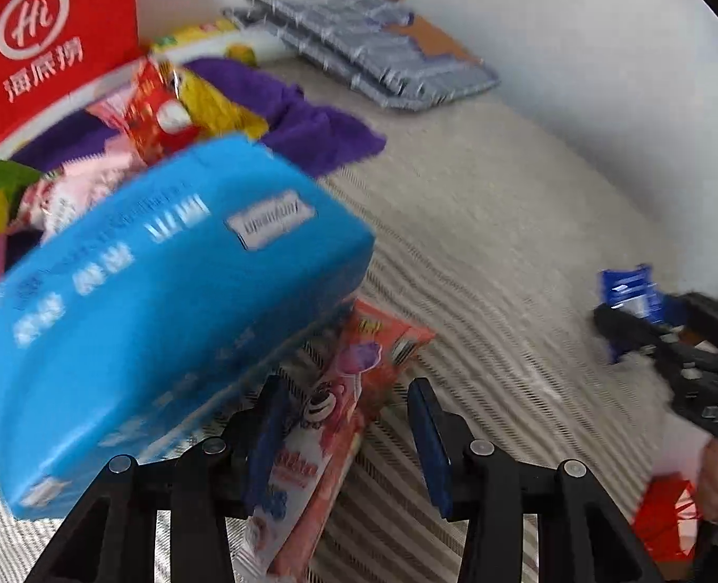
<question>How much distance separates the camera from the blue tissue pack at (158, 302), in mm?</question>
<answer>~73 millimetres</answer>
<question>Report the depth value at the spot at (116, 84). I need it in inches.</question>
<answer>~7.4 inches</answer>
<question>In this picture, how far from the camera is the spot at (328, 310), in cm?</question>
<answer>~11.7 centimetres</answer>
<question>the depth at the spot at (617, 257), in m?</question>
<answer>~0.214 metres</answer>
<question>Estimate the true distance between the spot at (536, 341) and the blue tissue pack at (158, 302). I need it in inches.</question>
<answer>~6.7 inches</answer>
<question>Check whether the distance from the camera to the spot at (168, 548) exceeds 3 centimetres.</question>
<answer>yes</answer>
